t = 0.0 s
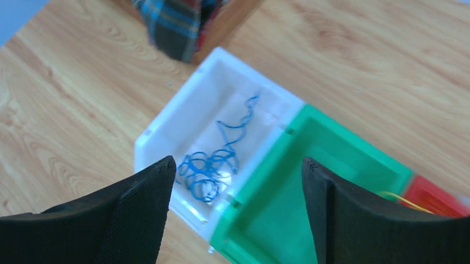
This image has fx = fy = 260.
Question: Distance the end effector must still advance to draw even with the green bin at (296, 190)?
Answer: Around 6.5 centimeters

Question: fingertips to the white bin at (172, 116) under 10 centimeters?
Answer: No

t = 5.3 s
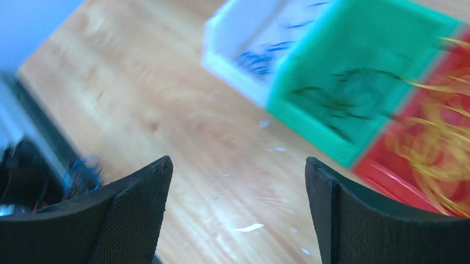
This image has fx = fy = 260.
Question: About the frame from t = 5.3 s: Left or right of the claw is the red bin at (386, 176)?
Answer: Right

